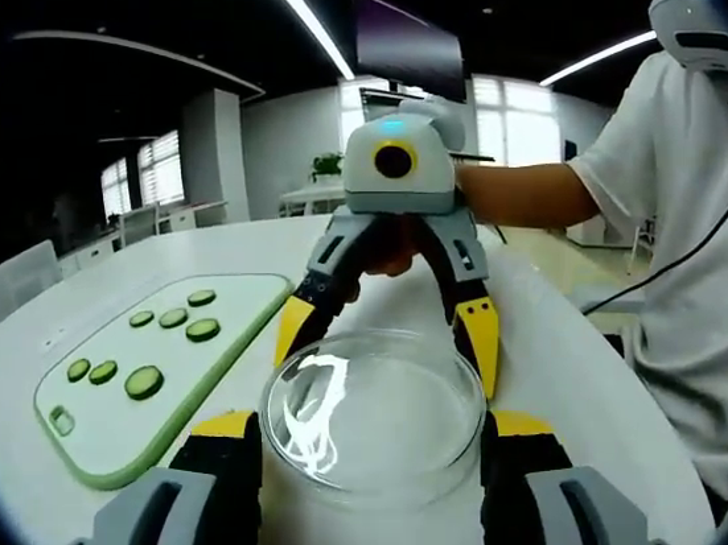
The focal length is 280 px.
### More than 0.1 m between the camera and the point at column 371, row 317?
yes

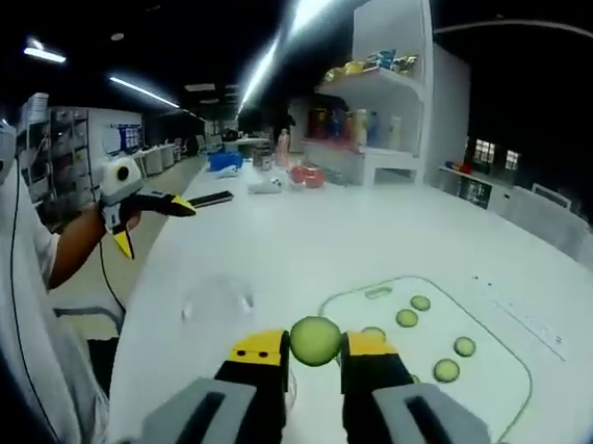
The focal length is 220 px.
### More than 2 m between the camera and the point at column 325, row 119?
no

